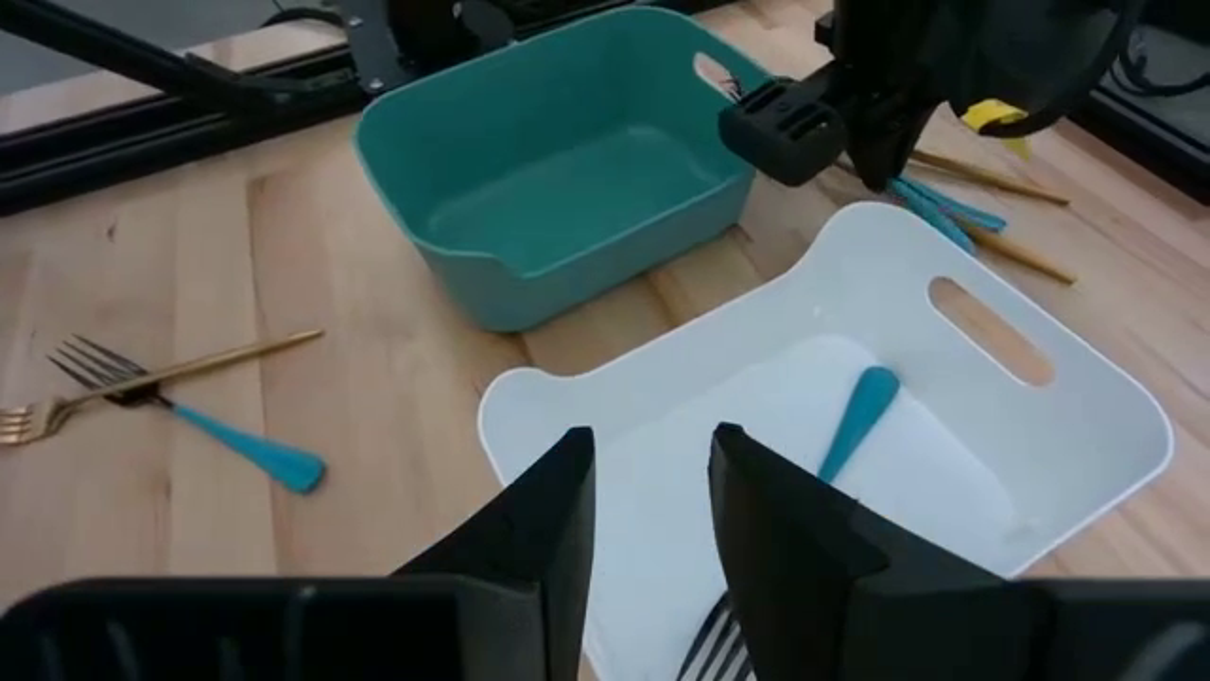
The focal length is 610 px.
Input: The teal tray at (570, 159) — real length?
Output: 8.7 inches.
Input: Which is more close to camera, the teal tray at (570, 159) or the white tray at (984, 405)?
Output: The white tray.
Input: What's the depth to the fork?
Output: 13.2 inches.
